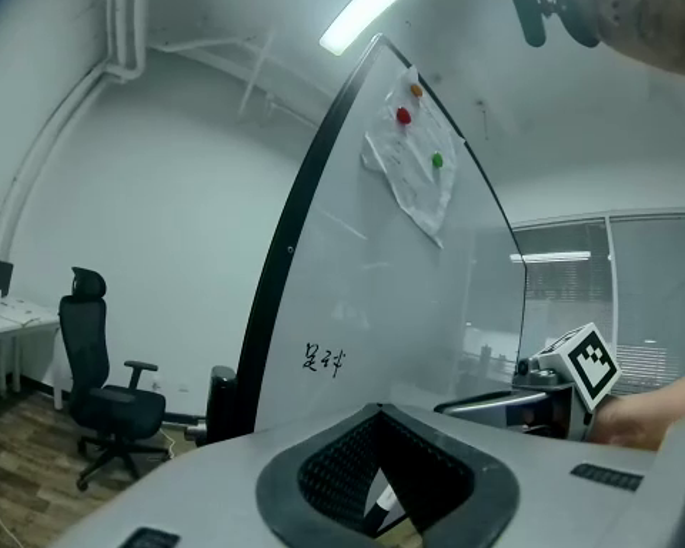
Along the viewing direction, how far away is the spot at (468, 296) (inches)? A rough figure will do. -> 17
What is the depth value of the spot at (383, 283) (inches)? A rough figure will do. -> 10
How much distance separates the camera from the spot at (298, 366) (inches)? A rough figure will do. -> 8
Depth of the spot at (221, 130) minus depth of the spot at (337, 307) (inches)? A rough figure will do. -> 65
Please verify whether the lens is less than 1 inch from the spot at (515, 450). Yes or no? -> no
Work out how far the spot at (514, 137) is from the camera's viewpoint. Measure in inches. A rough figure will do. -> 72
